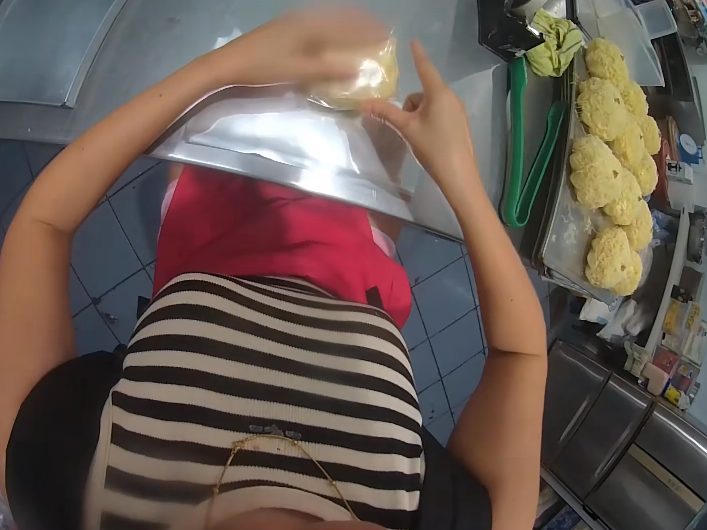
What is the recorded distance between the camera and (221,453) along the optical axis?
13.4cm

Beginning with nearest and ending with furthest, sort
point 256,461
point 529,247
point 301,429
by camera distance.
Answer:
point 256,461 → point 301,429 → point 529,247

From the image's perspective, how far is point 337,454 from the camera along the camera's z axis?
0.16 meters

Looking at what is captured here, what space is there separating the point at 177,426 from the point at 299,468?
0.07 metres

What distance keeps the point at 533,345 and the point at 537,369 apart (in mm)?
26

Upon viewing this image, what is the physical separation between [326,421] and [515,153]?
380 mm

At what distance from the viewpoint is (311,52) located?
0.20 m

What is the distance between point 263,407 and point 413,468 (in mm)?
108

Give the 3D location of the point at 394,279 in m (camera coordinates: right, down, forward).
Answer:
(0.062, 0.021, 0.462)

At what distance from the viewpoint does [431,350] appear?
1442 mm

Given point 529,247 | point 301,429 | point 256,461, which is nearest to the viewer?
point 256,461

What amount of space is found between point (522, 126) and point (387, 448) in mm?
399

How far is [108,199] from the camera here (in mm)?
847

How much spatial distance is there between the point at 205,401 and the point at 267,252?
0.24 meters

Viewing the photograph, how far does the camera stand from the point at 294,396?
185mm

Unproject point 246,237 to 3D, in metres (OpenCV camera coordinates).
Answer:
(-0.141, -0.036, 0.390)

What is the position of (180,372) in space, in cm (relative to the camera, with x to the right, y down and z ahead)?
(-10.9, 6.9, 16.5)

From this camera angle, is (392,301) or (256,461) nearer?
(256,461)

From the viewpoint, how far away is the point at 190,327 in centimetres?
19.2

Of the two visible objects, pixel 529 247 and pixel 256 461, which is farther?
pixel 529 247

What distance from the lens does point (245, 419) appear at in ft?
0.52

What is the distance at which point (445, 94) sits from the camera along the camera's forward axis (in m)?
0.22
